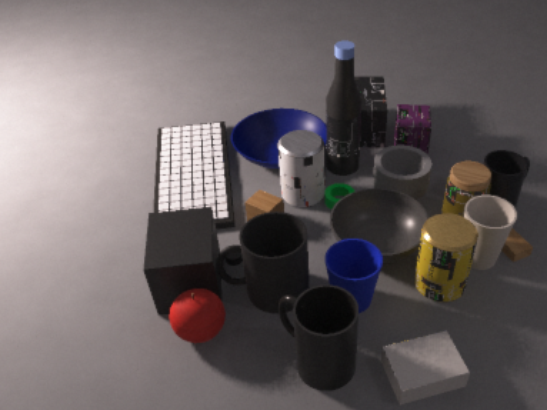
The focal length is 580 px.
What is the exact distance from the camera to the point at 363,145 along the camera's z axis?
1.088m

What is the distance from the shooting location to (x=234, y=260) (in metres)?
0.873

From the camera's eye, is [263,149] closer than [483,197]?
No

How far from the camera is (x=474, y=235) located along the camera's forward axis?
29.07 inches

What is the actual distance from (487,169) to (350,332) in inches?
14.52

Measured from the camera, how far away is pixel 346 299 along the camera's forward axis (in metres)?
0.683

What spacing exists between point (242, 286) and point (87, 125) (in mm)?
559

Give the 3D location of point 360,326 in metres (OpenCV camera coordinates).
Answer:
(0.119, 0.166, 0.774)

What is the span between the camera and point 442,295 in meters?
0.781

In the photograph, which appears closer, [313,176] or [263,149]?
[313,176]

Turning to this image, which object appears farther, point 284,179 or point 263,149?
point 263,149

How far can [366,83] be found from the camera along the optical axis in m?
1.112

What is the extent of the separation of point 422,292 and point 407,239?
109 mm

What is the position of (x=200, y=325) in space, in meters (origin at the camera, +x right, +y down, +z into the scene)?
(-0.092, 0.152, 0.734)

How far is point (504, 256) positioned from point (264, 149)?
481 mm

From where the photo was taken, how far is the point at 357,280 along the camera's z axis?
0.729 metres

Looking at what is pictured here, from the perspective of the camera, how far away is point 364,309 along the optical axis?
791mm
